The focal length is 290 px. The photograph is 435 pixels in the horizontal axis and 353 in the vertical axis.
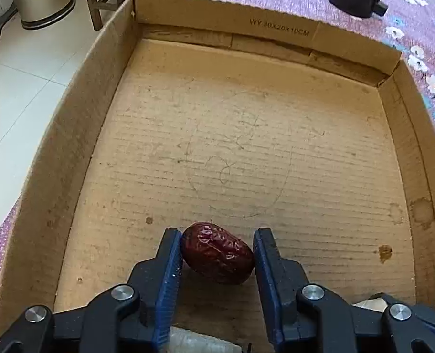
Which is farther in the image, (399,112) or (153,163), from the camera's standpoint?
(399,112)

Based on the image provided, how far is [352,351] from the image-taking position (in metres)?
0.06

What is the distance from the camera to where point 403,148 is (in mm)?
173

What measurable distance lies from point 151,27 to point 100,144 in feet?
0.31

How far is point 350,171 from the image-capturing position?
0.541 feet

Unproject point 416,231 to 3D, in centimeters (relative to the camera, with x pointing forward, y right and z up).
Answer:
(15.0, 12.3, -3.6)

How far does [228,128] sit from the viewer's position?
0.17 m

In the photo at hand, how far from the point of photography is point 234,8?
171mm

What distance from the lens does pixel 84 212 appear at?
0.13m

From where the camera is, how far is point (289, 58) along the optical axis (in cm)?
19.8

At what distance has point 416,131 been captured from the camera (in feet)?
0.54

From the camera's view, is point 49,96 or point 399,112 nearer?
point 399,112

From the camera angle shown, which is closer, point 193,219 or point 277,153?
point 193,219

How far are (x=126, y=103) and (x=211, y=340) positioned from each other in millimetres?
134

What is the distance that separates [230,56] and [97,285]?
0.543ft

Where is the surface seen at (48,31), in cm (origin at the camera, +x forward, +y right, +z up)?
(137.0, -99.5, 83.7)

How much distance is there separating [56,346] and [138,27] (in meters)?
0.19
